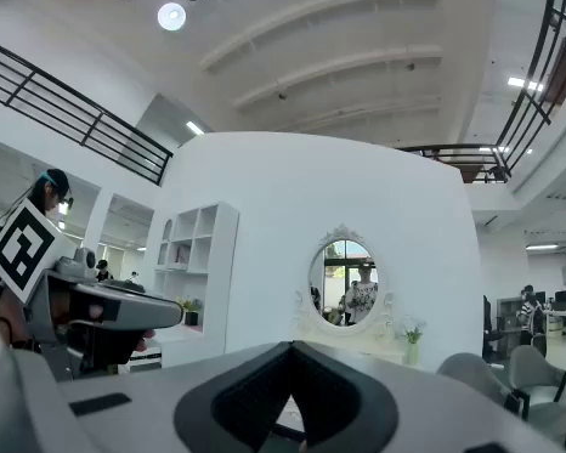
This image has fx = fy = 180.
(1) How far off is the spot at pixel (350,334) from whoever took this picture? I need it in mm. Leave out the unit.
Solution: 931
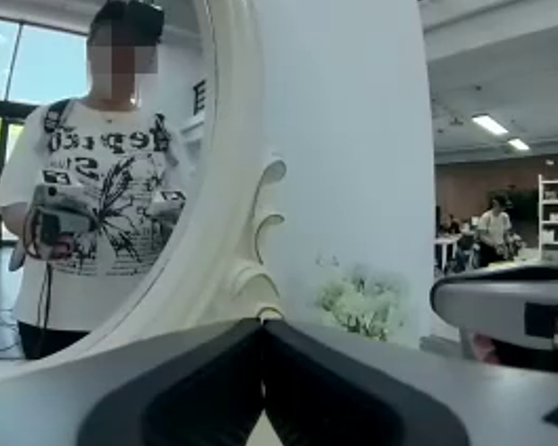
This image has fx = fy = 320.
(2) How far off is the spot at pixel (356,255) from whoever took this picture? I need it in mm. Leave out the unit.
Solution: 546
